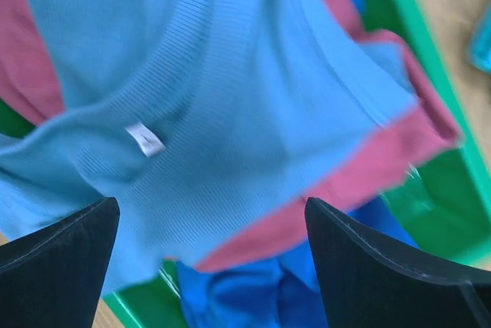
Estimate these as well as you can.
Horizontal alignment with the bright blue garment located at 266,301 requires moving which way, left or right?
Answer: For the bright blue garment located at 266,301, it's right.
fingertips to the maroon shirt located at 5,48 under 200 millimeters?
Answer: yes
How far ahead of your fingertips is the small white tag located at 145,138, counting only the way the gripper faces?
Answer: 1.2 inches along the approach axis.
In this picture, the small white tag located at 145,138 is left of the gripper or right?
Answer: Left, judging by the image.
